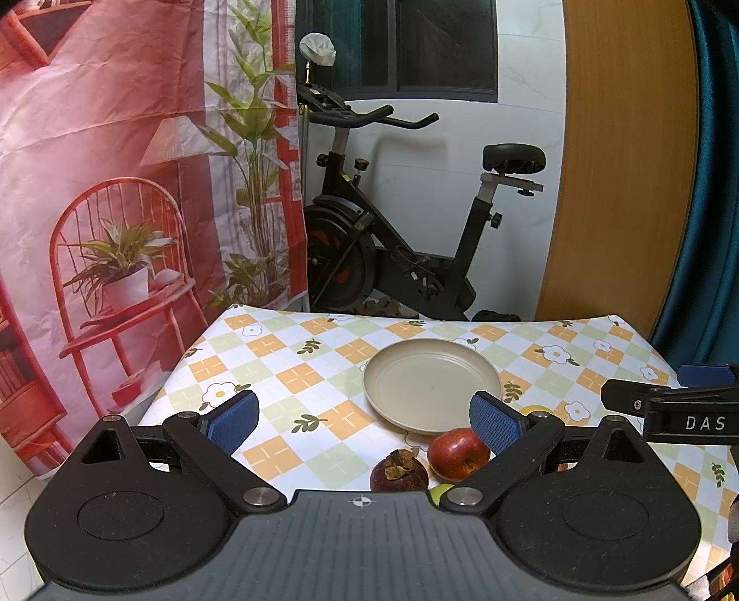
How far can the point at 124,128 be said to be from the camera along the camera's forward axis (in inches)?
23.04

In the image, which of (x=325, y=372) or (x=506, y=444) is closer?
(x=506, y=444)

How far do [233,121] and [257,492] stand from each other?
1061mm

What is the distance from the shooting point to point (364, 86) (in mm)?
1416

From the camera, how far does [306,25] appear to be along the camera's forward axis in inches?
51.72

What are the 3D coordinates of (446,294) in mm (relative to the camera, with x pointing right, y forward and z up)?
(301, 1209, 64)

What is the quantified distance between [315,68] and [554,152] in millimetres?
1185

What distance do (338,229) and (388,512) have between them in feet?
4.258

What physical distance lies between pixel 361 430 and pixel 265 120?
0.983 meters

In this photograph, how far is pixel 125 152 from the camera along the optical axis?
0.612 metres

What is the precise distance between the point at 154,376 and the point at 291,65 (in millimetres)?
1094

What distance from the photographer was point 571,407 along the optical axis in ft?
1.383

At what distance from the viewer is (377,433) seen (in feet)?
1.347

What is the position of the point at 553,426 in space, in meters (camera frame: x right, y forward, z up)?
(0.055, 0.085, -0.033)

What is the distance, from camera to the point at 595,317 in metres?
0.634

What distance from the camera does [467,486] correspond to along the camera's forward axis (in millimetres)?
63

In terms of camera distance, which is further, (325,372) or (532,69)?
(532,69)

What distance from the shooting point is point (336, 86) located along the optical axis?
1467mm

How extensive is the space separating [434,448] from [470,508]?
30.4 centimetres

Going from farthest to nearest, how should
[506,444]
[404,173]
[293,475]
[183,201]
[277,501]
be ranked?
1. [404,173]
2. [183,201]
3. [293,475]
4. [506,444]
5. [277,501]

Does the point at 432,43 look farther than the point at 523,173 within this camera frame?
Yes

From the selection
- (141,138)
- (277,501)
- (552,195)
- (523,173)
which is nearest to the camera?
(277,501)

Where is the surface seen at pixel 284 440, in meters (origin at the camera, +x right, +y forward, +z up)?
(-0.096, 0.399, -0.157)
